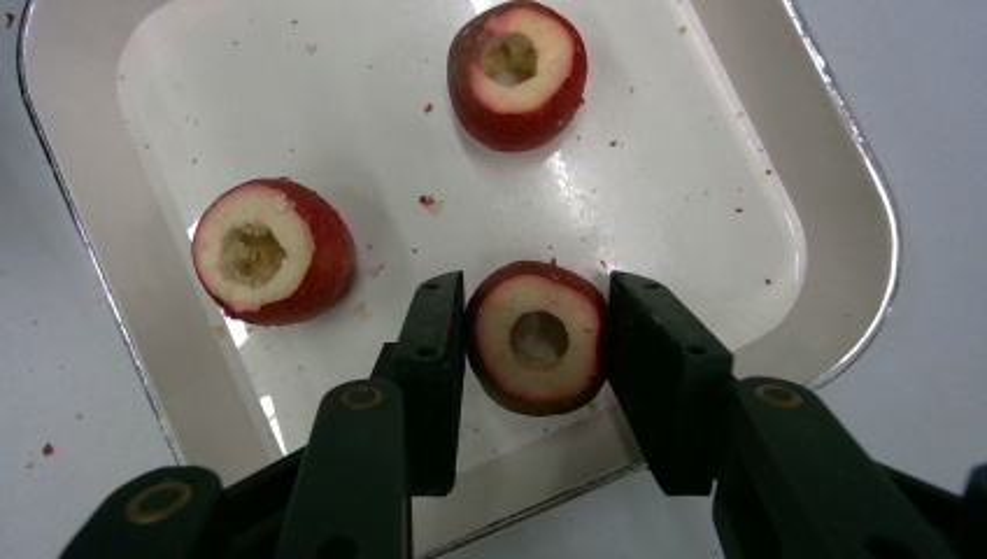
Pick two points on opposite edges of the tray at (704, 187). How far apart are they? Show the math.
Real span ≈ 16.3 cm
Edge pixels: (87, 241), (897, 241)
Span in the image = 897 - 87 = 810 px
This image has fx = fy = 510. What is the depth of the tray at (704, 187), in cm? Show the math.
Depth = focal length · real span / span in the image = 510 · 16.3 / 810 = 10.3 cm
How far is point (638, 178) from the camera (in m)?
0.114
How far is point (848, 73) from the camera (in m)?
0.113
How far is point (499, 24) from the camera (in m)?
0.098
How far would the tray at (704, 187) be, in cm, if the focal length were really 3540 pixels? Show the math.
Depth = focal length · real span / span in the image = 3540 · 16.3 / 810 = 71.2 cm
